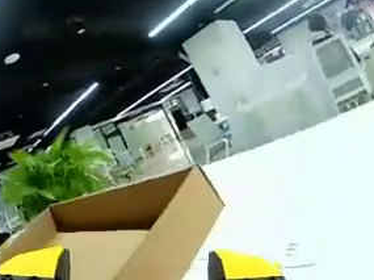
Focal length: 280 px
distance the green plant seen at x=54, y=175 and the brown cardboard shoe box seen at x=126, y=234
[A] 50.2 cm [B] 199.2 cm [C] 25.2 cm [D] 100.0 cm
A

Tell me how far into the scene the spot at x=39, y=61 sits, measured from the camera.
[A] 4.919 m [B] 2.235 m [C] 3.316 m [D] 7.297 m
C

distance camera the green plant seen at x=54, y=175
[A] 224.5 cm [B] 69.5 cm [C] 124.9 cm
B

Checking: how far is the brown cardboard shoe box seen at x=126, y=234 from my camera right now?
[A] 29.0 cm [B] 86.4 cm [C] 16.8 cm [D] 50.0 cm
A

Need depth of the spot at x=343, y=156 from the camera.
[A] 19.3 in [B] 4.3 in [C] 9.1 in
A

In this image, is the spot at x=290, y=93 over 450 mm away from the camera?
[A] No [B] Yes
B

